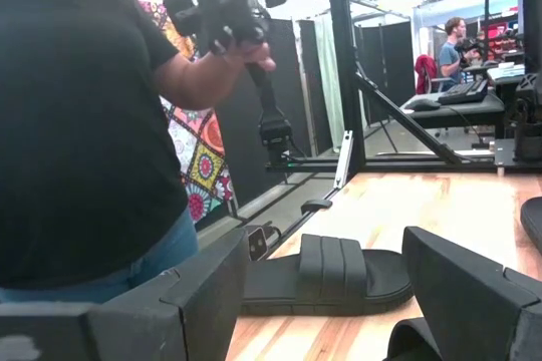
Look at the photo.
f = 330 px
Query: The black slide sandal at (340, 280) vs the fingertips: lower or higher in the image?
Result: lower
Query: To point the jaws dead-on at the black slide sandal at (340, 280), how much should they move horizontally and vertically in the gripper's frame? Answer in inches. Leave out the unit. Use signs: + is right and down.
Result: 1.5, 6.7
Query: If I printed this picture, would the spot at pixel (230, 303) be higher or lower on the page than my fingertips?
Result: lower
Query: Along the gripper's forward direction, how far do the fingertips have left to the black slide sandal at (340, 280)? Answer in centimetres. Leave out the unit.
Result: 20.1
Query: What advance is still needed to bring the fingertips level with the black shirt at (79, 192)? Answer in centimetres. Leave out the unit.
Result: 30.5
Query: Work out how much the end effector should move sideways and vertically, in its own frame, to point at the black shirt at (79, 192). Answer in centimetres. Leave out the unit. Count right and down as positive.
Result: -30.2, 10.9
